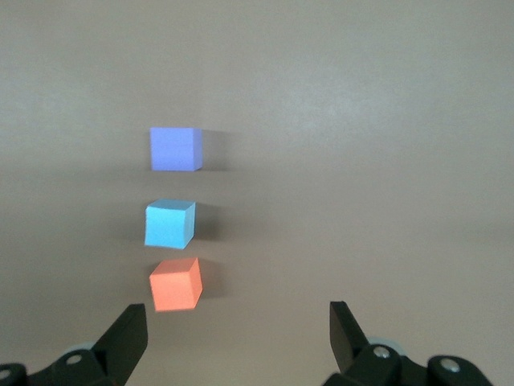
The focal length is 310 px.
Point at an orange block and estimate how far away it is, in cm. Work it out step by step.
Pixel: (175, 281)
Endpoints: (173, 260), (178, 310)
Span in the image = sqrt((178 - 173)**2 + (310 - 260)**2) = 50 px
Physical span ~ 7.8 cm
Depth = focal length * physical span / span in the image = 310 * 7.8 / 50 = 48.4 cm
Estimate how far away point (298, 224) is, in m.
0.51
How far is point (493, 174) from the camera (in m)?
0.49
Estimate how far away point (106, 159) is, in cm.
49.8
